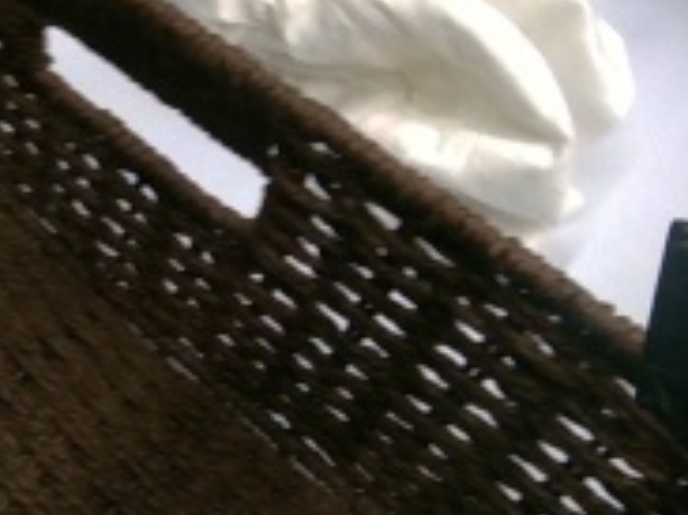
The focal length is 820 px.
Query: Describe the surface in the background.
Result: A plain, pale whitish surface
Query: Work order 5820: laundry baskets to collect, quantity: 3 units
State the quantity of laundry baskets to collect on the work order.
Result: 3 units
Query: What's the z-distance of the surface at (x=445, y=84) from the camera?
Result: 30.3 cm.
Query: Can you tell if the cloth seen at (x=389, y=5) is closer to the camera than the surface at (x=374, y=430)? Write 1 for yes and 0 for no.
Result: 0
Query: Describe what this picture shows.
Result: A close, tilted view shows the side of a dark brown woven basket with a handle opening, with crumpled cream-white fabric beyond its rim on a pale surface.
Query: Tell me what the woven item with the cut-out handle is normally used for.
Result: Storing or carrying things
